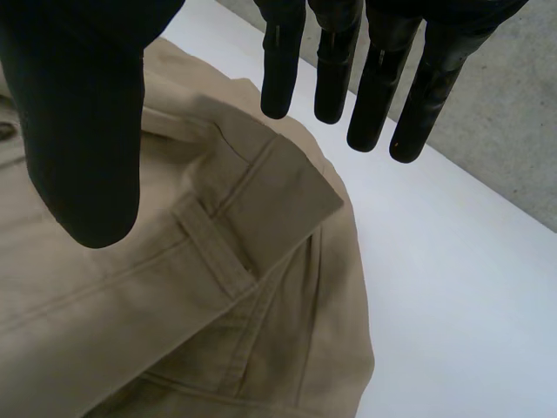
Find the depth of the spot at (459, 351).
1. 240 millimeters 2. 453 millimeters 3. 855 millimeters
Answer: 1.
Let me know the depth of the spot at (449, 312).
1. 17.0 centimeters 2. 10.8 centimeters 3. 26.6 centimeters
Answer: 3.
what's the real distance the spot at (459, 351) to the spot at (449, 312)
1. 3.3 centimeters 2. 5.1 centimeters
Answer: 1.
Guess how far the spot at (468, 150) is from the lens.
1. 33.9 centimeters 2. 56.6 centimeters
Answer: 2.
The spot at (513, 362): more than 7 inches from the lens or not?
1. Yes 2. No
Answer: 1.
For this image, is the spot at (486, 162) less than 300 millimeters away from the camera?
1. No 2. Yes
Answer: 1.
